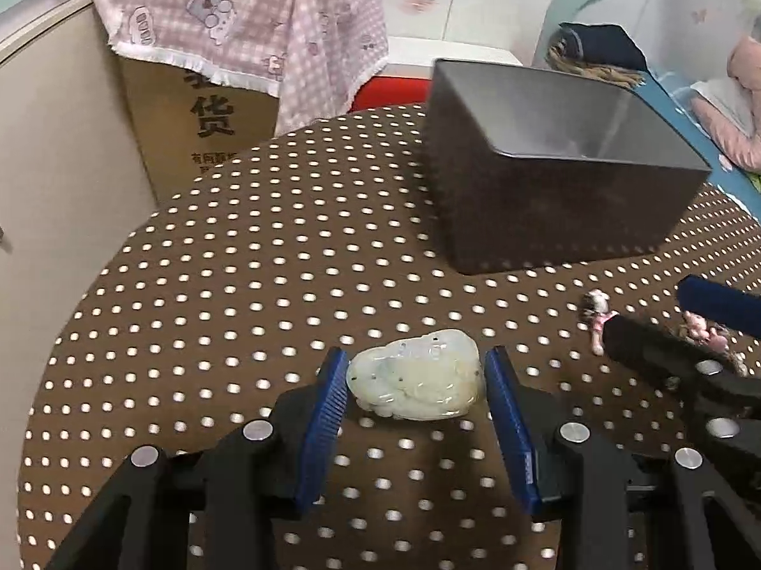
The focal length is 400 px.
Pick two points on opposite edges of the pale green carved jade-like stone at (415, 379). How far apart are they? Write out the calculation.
Actual size: about 2.8 cm
Edges: (406, 338), (425, 420)
Size in the image = sqrt((425 - 406)^2 + (420 - 338)^2) = 84 px
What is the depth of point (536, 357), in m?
0.16
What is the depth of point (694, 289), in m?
0.15
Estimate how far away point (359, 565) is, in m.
0.10
